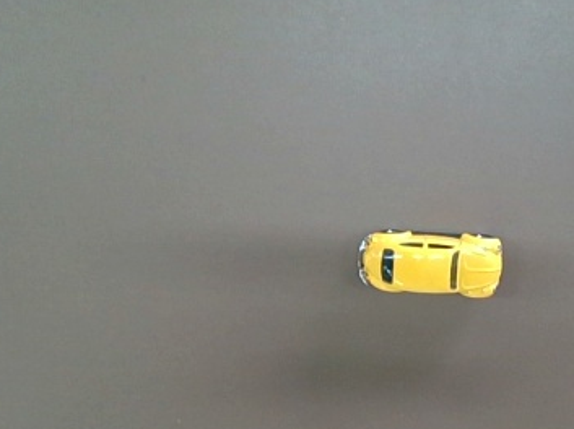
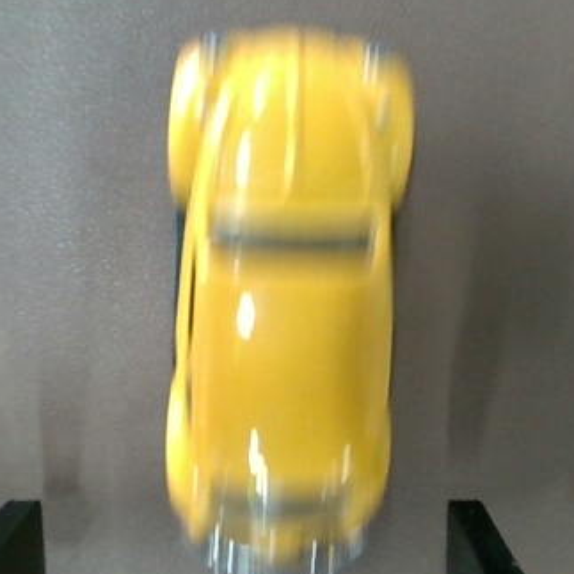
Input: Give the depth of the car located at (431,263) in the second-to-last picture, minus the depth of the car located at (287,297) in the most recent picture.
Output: 0.352m
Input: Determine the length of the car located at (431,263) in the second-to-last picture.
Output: 0.112m
